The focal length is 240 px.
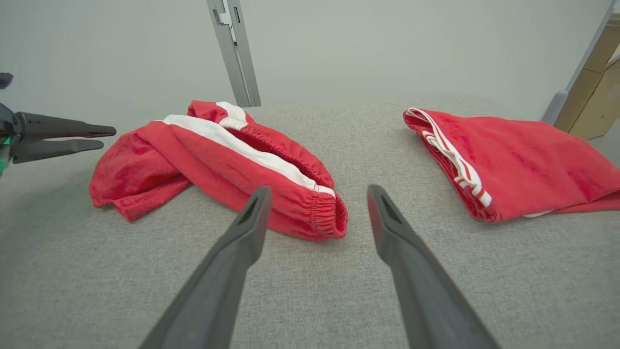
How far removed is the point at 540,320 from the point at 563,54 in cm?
87.8

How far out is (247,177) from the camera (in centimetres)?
19.6

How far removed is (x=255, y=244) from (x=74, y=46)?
911 millimetres

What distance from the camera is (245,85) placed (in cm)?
70.6

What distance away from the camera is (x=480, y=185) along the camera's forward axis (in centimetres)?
19.2

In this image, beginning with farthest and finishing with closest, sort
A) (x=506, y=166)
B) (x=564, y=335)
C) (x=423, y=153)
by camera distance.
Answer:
1. (x=423, y=153)
2. (x=506, y=166)
3. (x=564, y=335)

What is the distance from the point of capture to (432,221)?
0.212 m

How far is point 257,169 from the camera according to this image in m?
0.191

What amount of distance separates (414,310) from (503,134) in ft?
0.967

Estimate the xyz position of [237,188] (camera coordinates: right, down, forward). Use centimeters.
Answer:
(-6.6, 1.4, 21.9)

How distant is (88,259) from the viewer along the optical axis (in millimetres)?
205

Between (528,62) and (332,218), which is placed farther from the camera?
(528,62)

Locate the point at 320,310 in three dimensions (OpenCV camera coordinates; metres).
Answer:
(0.008, 0.097, 0.167)

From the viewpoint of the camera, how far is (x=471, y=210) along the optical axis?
8.48 inches

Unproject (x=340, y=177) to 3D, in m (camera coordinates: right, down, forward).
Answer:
(0.034, 0.005, 0.260)

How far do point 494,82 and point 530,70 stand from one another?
10.4 cm

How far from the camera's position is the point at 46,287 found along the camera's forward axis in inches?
7.41

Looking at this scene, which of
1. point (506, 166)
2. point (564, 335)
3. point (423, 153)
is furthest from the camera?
point (423, 153)

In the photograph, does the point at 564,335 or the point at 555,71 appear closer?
the point at 564,335

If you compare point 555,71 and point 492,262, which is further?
point 555,71

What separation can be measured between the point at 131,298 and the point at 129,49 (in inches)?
28.49

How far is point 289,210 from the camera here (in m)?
0.179

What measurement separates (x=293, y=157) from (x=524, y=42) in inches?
31.96
